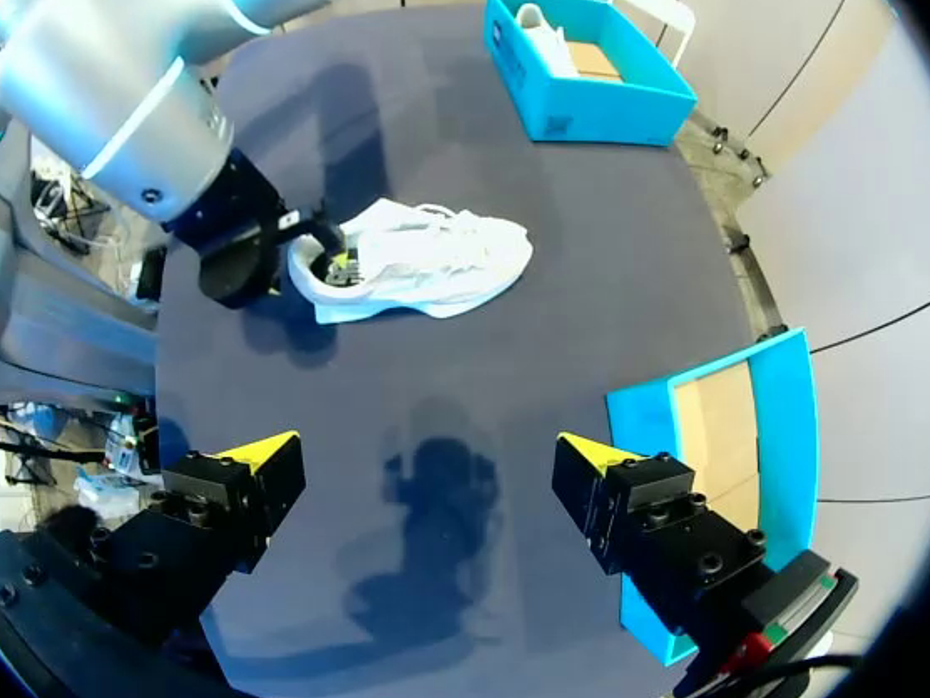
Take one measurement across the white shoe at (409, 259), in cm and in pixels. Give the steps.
True size ≈ 11.4 cm
Opposite edges: (407, 207), (412, 307)
Size in pixels = sqrt((412 - 407)^2 + (307 - 207)^2) = 100 px
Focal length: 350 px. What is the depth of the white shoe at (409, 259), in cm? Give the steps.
Distance = focal length * true size / size in pixels = 350 * 11.4 / 100 = 39.9 cm
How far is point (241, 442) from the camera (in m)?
0.396
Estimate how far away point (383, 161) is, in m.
0.513
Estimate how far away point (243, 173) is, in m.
0.233
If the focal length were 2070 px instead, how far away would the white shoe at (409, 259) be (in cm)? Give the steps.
Distance = focal length * true size / size in pixels = 2070 * 11.4 / 100 = 236.0 cm
